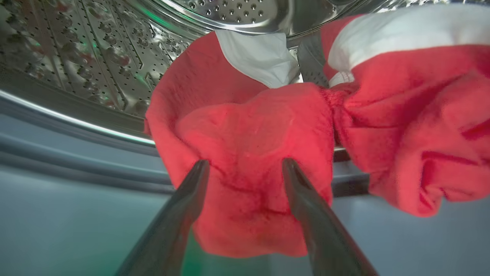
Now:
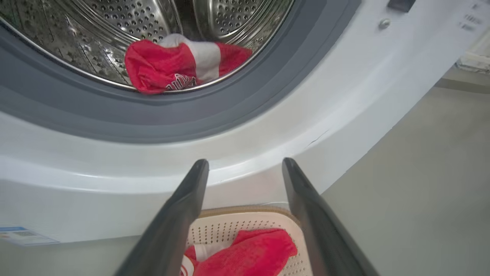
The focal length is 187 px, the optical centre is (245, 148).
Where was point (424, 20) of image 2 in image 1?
out of view
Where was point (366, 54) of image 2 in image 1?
out of view
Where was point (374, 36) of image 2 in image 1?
out of view
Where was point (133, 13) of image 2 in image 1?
out of view
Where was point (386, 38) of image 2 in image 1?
out of view
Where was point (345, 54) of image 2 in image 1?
out of view
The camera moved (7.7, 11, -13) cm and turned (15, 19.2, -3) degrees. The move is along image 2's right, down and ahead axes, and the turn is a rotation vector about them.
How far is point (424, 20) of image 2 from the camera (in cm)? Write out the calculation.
Match in image 1: out of view, so can't triangulate
Estimated depth ≈ 15.4 cm
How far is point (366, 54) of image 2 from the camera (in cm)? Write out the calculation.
Match in image 1: out of view, so can't triangulate
Estimated depth ≈ 18.7 cm
